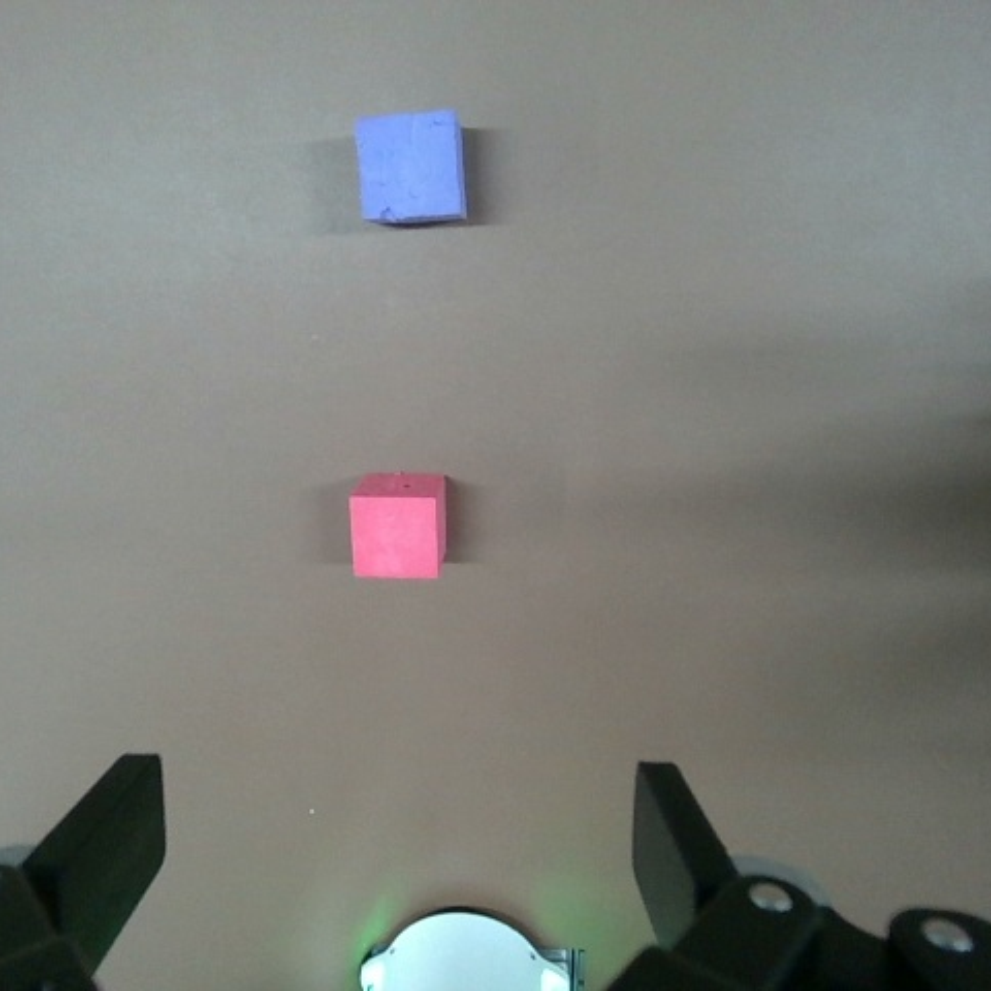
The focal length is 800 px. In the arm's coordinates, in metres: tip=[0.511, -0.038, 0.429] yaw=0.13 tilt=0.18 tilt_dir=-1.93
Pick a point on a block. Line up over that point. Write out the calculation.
Block: pixel (409, 153)
Spot straight below the gripper: (487, 440)
Error right in the picture ~ -0.041 m
Error up in the picture ~ 0.186 m
Picture right, in the arm's axes = (cos(yaw), sin(yaw)) = (cos(0.13), sin(0.13)) = (0.992, 0.130)
Picture up, in the arm's axes = (-sin(yaw), cos(yaw)) = (-0.130, 0.992)
Move = error right * picture right + error up * picture up = -0.041 * (0.992, 0.130) + 0.186 * (-0.130, 0.992) = (-0.065, 0.179) m
Target = tip + move = (0.511, -0.038) + (-0.065, 0.179) = (0.446, 0.141) m
Distance to move = sqrt((-0.065)**2 + 0.179**2) = 0.190 m
Lined up before the move (within 0.02 m)? 0.190 >= 0.02, so no
